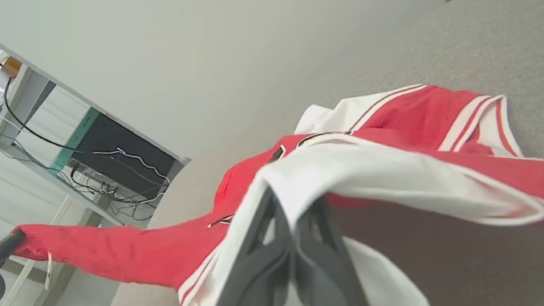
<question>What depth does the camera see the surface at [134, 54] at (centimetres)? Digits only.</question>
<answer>101.9</answer>
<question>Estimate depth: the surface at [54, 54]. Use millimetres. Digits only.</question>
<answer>1084</answer>
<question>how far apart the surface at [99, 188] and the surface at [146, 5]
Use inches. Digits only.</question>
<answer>47.1</answer>
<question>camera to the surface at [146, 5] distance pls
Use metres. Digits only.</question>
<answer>0.884</answer>
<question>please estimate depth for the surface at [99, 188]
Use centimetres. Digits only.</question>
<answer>185.4</answer>
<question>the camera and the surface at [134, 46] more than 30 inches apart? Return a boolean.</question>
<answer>true</answer>
